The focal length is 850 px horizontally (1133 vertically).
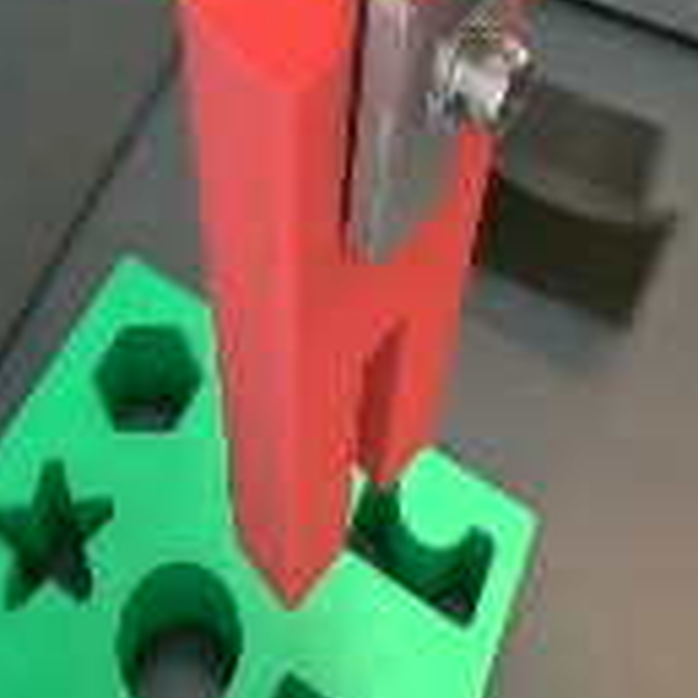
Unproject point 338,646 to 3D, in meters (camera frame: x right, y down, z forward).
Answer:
(-0.005, 0.094, 0.361)

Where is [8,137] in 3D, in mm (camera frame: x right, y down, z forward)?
(-197, -91, 471)

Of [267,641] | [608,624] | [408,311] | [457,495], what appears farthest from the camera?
[608,624]

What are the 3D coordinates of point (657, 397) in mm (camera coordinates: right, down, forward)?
(176, 21, 504)

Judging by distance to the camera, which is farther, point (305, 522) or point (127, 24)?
point (127, 24)

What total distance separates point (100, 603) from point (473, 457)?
0.693ft

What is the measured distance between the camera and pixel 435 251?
180 millimetres

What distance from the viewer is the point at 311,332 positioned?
6.03 inches

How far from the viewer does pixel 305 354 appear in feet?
0.510

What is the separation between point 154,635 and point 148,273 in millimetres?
138

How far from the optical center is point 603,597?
1.451 feet

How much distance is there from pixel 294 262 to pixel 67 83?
1.382ft

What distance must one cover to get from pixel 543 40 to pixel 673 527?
302 millimetres

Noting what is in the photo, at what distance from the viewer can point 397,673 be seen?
35.9 centimetres

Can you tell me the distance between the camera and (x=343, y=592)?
373 millimetres

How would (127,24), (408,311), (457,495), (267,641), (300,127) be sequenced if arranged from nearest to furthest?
(300,127) < (408,311) < (267,641) < (457,495) < (127,24)

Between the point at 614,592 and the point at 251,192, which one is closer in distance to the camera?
the point at 251,192

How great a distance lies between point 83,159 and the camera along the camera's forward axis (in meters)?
0.512

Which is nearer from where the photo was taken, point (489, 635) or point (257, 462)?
point (257, 462)

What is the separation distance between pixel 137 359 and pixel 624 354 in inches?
11.16

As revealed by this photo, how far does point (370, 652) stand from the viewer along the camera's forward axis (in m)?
0.362

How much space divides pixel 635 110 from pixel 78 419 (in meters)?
0.428

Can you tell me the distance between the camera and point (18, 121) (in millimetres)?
478
